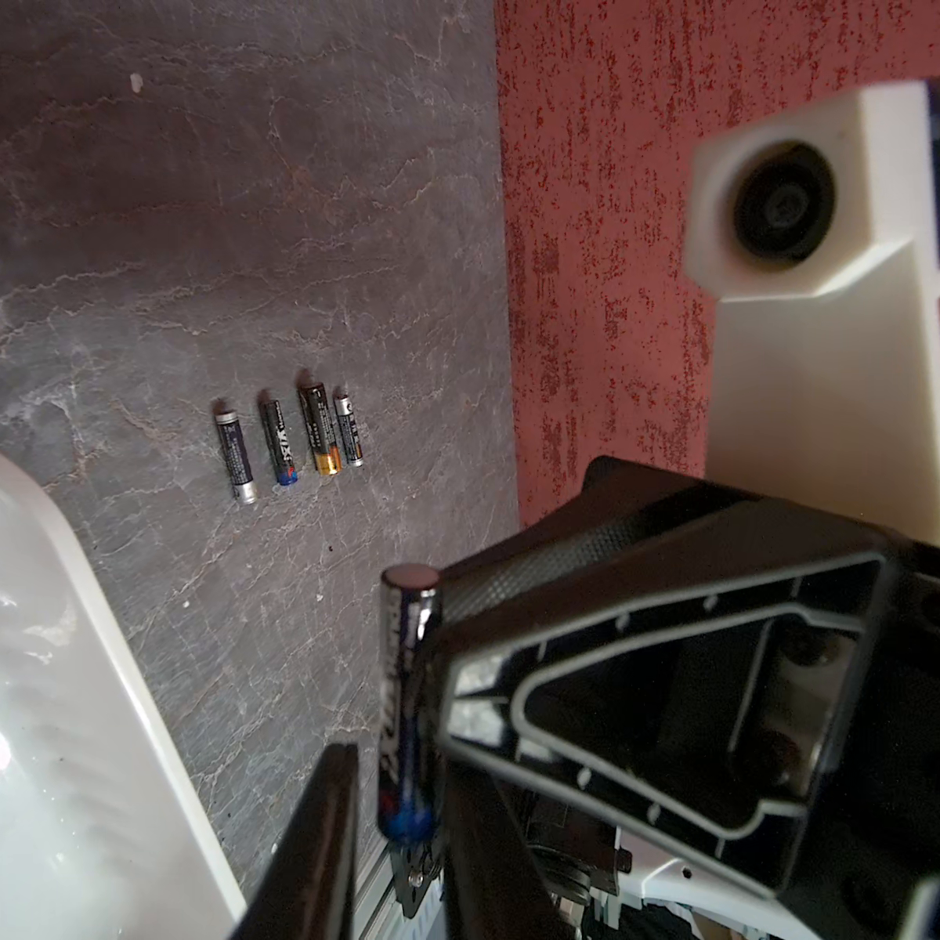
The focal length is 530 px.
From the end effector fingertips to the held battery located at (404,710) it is 0.02 m.
